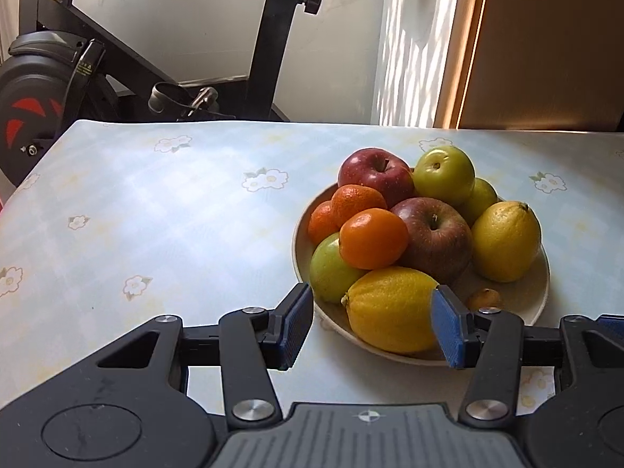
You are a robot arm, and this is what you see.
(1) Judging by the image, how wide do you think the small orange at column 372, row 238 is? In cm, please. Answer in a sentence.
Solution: A grasp on the small orange at column 372, row 238 requires a jaw opening of about 4.2 cm.
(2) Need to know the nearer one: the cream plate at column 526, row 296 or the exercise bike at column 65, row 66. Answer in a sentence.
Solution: Between the cream plate at column 526, row 296 and the exercise bike at column 65, row 66, the one more in the foreground is the cream plate.
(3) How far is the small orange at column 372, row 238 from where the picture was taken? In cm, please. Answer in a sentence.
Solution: The image puts the small orange at column 372, row 238 at a depth of 22.7 cm.
